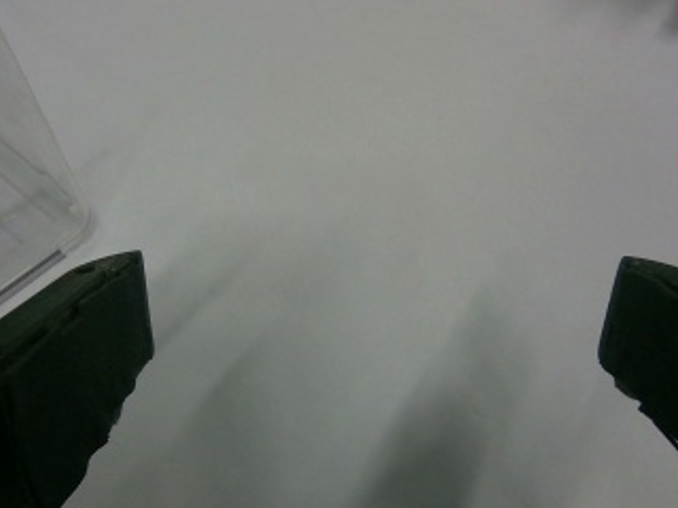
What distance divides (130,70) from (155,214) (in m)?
0.070

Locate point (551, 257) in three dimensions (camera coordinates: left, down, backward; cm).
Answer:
(-7.2, 0.1, -15.6)

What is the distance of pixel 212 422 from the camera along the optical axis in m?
0.112

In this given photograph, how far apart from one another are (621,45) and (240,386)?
248 millimetres

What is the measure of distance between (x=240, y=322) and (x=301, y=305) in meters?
0.018

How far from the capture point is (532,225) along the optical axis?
162 millimetres

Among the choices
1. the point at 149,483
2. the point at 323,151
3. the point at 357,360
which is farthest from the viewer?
the point at 323,151

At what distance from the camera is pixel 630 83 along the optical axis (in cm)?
21.8

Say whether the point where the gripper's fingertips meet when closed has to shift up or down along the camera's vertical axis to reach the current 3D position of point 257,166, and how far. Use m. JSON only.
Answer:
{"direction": "up", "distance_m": 0.032}

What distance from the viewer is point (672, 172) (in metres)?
0.188

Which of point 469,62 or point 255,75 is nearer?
point 255,75

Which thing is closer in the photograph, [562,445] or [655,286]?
[655,286]

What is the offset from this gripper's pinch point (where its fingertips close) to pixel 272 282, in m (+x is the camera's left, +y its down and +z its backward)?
(0.028, 0.006, -0.023)

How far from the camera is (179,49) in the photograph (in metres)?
0.184

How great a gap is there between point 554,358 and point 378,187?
0.078 m

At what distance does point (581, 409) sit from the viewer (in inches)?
5.09

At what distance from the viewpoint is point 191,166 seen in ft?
0.502

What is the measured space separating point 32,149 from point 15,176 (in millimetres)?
12

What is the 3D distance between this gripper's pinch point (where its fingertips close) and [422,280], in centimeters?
3.6

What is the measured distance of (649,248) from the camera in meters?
0.164

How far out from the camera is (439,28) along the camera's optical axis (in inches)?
8.59

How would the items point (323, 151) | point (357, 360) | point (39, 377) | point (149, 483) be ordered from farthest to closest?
1. point (323, 151)
2. point (357, 360)
3. point (149, 483)
4. point (39, 377)

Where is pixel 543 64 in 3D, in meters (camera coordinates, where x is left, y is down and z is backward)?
(-0.095, -0.089, -0.215)

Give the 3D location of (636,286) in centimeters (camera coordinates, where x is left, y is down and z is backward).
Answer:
(-5.2, 0.6, -8.1)

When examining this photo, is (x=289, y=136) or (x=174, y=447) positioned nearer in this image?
(x=174, y=447)

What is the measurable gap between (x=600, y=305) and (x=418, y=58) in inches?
5.01

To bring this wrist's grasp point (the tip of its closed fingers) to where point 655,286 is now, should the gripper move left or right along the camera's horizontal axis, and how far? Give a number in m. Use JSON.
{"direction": "right", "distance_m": 0.045}
